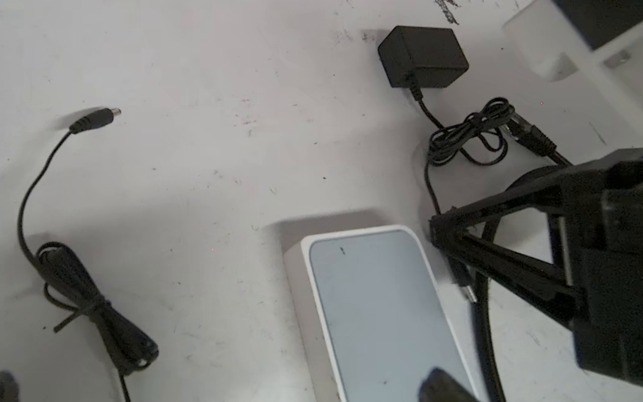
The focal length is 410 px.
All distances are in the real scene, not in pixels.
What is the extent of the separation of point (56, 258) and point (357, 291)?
0.449ft

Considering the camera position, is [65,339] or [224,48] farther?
[224,48]

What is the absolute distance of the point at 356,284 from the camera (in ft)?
0.694

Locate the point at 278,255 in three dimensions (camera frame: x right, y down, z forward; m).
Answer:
(-0.024, 0.026, 0.222)

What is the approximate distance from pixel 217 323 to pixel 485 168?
8.52 inches

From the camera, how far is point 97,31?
8.51 inches

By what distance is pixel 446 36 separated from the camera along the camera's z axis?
0.319 m

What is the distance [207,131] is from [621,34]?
0.179 meters

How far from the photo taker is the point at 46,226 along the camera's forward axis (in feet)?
0.557

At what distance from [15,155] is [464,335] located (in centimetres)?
25.2

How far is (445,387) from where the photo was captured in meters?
0.099

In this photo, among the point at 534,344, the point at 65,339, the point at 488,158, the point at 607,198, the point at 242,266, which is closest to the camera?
the point at 65,339

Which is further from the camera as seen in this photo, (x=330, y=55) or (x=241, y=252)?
(x=330, y=55)

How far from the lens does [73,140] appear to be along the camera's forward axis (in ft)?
0.618

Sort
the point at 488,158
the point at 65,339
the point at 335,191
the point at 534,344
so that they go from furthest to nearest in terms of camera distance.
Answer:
the point at 488,158 > the point at 534,344 > the point at 335,191 > the point at 65,339

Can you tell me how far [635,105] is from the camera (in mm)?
177

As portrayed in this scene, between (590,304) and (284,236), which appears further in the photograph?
(284,236)

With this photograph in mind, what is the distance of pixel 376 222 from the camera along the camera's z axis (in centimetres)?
26.1

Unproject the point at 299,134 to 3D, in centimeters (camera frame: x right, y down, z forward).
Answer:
(-1.5, -3.9, 25.9)

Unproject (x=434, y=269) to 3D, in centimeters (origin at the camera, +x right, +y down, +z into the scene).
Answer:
(6.0, 3.5, 26.8)

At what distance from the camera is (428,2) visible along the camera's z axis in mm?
376

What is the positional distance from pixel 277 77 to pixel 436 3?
19.0 centimetres

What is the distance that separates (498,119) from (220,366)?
0.223m
